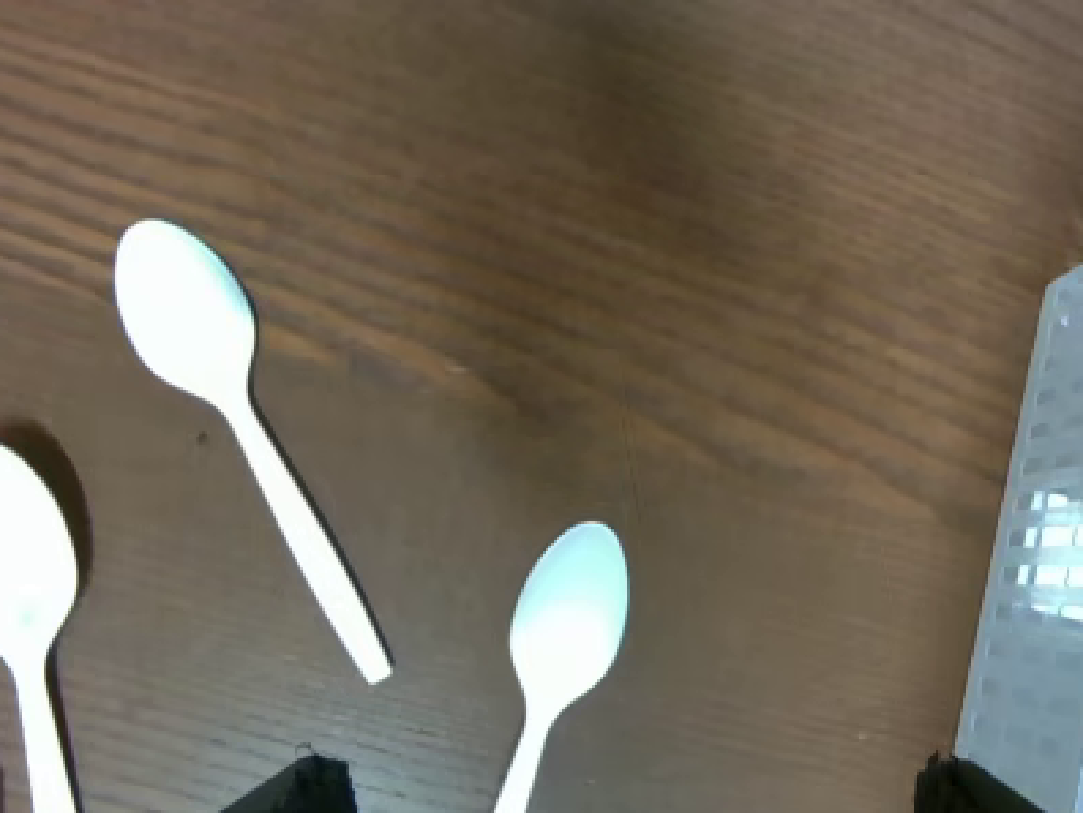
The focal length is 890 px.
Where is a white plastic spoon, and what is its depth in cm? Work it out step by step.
Pixel: (178, 296)
Edge pixels: (136, 226), (385, 674)
Size in pixels = √((385 − 136)² + (674 − 226)²) = 513 px
Actual size ≈ 16.8 cm
Depth = focal length × actual size / size in pixels = 890 × 16.8 / 513 = 29.1 cm
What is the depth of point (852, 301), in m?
0.333
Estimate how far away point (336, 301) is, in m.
0.299
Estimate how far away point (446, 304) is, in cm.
30.6
